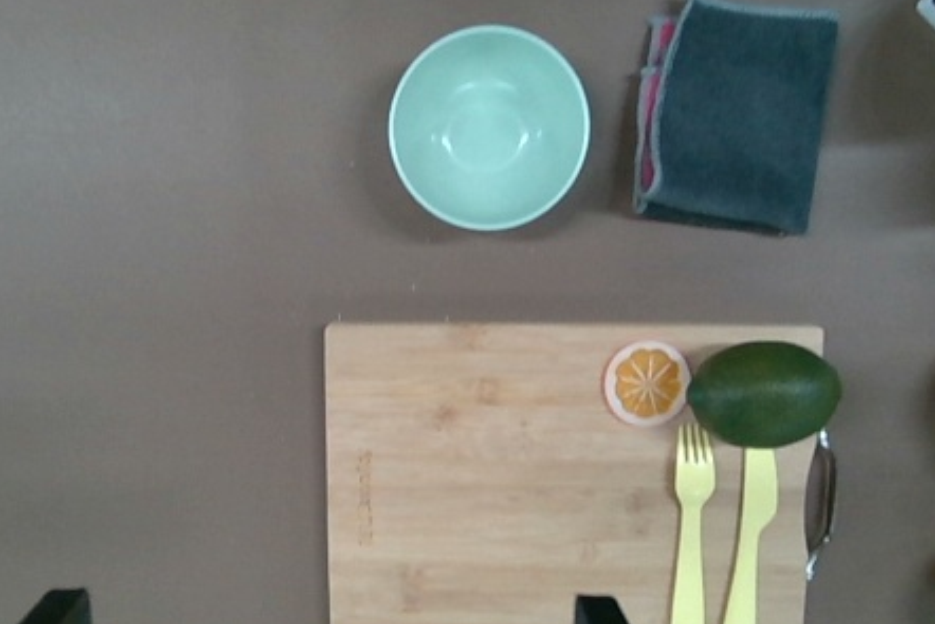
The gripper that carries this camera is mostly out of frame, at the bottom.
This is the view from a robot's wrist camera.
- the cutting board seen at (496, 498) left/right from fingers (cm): right 8.5
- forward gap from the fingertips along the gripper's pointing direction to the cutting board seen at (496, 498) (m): 0.391
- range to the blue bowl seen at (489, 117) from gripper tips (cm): 42.4
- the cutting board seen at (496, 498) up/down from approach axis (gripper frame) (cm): down 11.2
